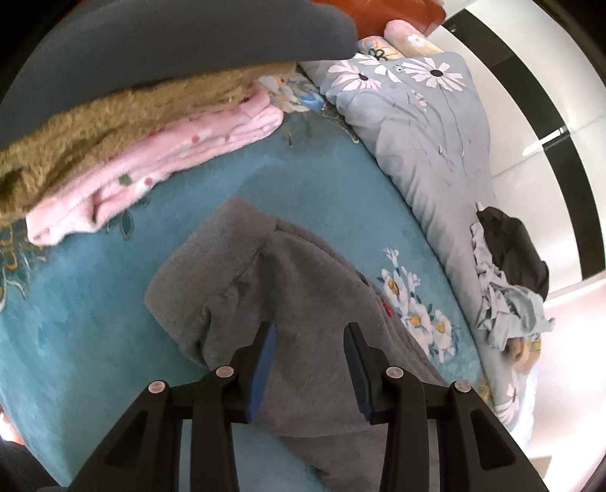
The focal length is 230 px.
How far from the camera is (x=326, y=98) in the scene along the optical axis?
1.312 ft

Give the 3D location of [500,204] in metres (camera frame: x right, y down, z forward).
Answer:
(1.403, -0.405, 1.190)

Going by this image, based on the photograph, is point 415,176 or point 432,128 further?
point 432,128

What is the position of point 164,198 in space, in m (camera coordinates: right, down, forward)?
(-0.131, -0.058, 0.182)

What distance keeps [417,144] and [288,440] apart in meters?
0.553

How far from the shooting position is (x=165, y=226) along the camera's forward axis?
0.176 meters

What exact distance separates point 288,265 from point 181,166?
0.145 metres

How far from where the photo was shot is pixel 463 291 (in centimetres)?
37.7

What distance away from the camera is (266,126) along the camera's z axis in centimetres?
25.1

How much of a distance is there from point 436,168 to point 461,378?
46.8 centimetres

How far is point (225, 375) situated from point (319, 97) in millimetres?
494

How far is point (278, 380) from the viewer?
168 mm

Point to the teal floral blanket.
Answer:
(95, 322)

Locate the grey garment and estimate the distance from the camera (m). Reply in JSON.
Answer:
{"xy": [288, 288], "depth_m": 0.170}

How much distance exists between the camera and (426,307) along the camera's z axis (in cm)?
33.6

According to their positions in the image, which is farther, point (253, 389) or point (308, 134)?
point (308, 134)

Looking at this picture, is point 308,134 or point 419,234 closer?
point 308,134

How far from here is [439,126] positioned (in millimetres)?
564

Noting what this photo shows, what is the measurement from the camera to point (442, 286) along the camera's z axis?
38.0cm
